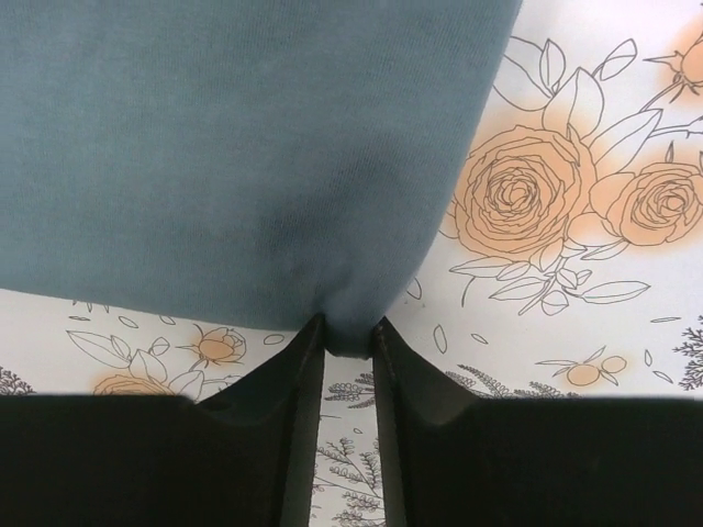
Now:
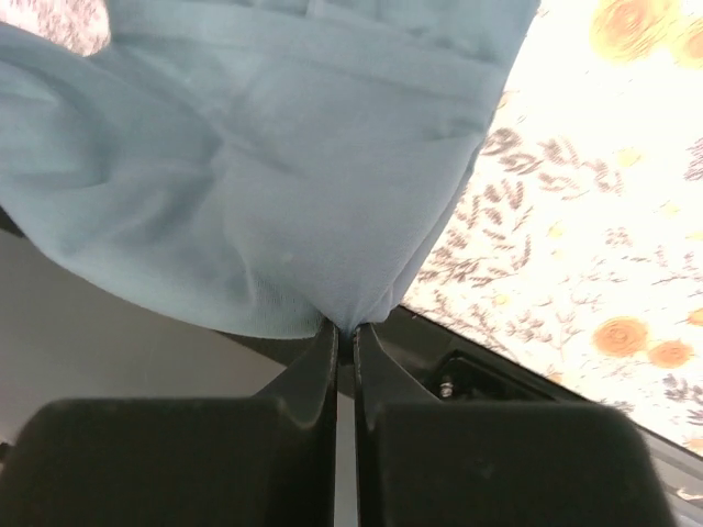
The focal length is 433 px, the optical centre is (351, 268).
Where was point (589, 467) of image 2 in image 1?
on the gripper
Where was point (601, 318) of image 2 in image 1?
out of view
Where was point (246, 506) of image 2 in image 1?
on the gripper
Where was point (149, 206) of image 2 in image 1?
out of view
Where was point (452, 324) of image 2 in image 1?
out of view
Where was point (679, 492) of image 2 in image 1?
out of view
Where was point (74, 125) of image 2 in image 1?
out of view
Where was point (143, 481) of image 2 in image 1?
on the gripper
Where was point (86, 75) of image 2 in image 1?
out of view
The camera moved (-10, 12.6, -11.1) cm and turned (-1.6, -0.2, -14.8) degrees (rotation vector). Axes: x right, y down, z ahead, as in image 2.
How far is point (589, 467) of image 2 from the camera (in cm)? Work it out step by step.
In image 1: it moves with the camera, so can't triangulate
Depth by eye ≈ 3.0 cm
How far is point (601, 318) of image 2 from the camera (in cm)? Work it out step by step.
In image 1: out of view, so can't triangulate
Depth by eye ≈ 32.8 cm
